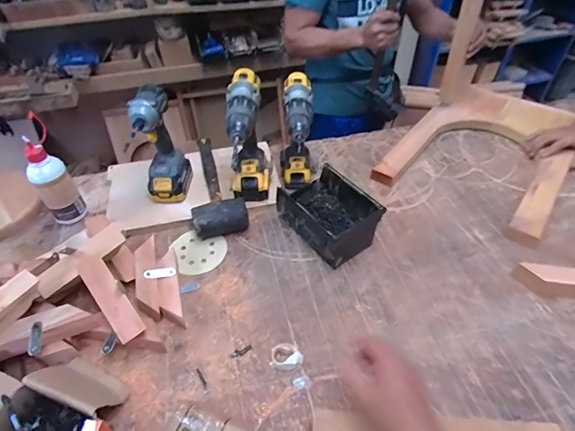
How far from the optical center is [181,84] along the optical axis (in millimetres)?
1646

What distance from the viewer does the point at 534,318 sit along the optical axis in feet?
2.093

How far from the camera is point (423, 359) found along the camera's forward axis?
593mm

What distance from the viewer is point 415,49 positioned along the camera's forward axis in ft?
5.591

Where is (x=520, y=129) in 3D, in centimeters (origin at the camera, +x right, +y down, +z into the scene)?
(63.1, -23.4, 98.5)

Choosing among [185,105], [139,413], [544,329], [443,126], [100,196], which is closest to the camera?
[139,413]

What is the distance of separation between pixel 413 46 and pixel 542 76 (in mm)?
846

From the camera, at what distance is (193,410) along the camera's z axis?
1.676 feet

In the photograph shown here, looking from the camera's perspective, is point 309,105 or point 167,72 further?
point 167,72

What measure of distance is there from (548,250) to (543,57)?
170.7 centimetres

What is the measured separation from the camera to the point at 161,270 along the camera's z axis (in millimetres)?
669

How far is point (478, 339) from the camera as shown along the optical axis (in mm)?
615

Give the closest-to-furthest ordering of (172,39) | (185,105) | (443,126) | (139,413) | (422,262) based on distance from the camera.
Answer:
(139,413) < (422,262) < (443,126) < (172,39) < (185,105)

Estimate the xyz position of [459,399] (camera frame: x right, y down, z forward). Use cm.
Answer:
(26.1, 28.0, 55.3)

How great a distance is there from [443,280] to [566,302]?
209 mm

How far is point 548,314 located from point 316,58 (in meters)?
0.868

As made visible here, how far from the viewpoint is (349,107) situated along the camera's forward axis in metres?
1.190

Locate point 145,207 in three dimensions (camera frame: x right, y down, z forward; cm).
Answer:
(-32.4, -1.8, 82.9)

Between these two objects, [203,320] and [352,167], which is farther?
[352,167]

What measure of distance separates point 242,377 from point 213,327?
101mm

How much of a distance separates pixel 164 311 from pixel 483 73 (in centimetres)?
188.1

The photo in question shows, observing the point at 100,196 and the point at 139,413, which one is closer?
the point at 139,413

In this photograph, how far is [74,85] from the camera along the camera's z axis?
139.8 cm
